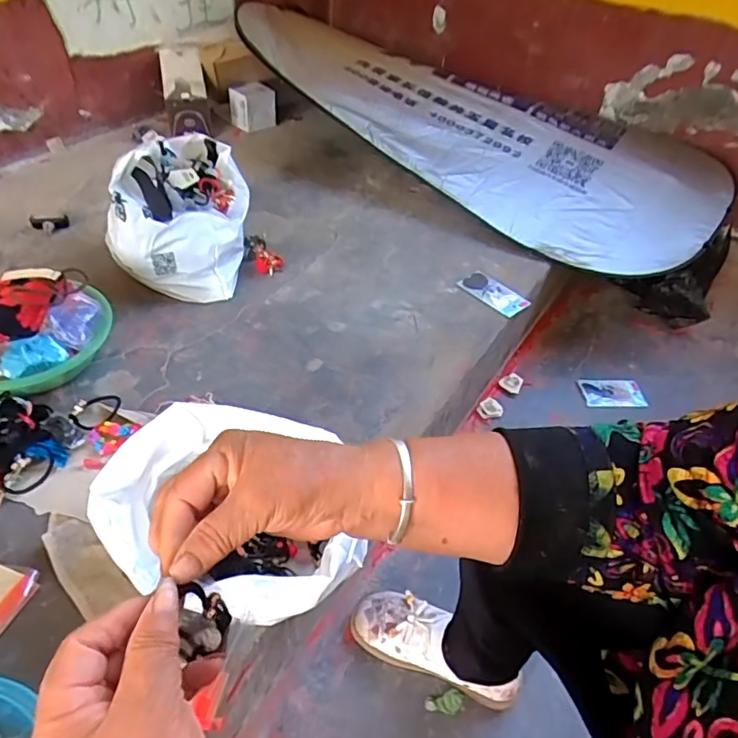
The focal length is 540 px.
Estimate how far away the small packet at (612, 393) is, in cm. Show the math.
Opposite edges: (581, 393), (643, 393)
Real size ≈ 13.5 cm
Size in the image = 643 - 581 = 62 px
Depth = focal length × real size / size in the image = 540 × 13.5 / 62 = 117.6 cm
